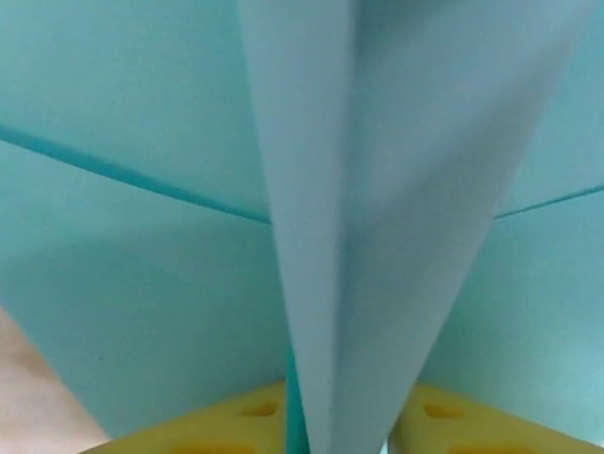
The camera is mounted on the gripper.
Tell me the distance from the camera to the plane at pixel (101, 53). 7.1 cm
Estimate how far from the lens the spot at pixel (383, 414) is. 7.5 cm
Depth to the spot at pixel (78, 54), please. 7.1 cm
